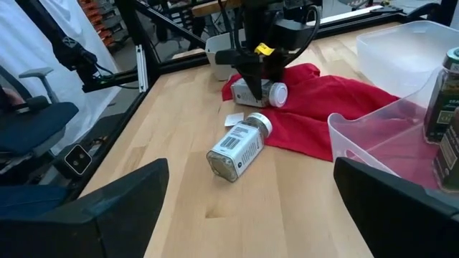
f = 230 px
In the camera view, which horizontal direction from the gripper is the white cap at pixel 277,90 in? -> Right.
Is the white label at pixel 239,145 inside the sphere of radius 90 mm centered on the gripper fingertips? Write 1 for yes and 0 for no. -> 0
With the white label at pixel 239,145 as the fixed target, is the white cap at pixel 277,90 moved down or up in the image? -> Down.
